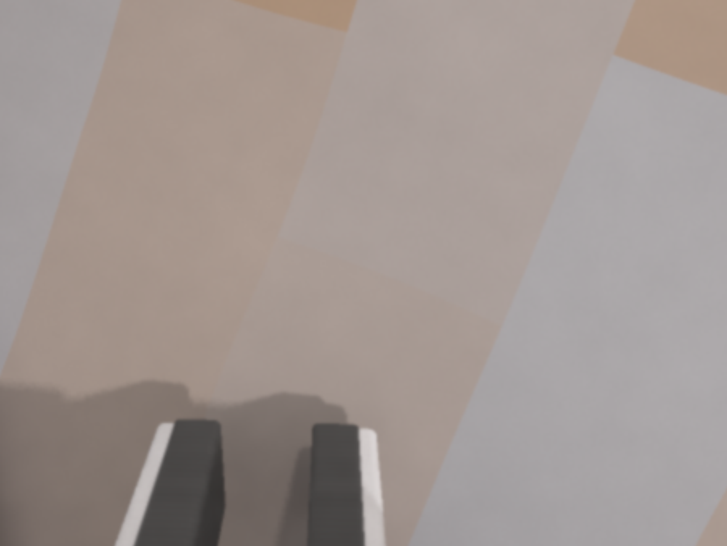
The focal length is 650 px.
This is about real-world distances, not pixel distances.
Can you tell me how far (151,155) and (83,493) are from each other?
7.5 centimetres

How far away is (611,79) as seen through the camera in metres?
0.13

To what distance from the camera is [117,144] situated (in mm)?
136

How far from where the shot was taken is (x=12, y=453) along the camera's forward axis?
0.460 feet

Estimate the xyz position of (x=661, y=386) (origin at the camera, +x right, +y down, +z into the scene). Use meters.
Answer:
(0.057, 0.022, 0.129)

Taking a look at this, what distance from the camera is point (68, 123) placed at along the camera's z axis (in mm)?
136

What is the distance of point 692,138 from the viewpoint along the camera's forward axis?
0.13m

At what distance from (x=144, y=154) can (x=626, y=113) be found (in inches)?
3.82

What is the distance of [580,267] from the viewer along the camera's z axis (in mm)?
129

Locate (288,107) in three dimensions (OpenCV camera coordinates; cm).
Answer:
(-1.6, -3.4, 13.2)

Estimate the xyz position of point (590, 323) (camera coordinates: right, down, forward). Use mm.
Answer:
(44, 10, 129)

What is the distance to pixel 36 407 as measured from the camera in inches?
5.48

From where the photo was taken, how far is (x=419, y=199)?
0.430 feet

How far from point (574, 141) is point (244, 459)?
3.65 inches

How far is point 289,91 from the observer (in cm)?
13.2

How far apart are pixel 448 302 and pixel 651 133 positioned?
0.05 meters
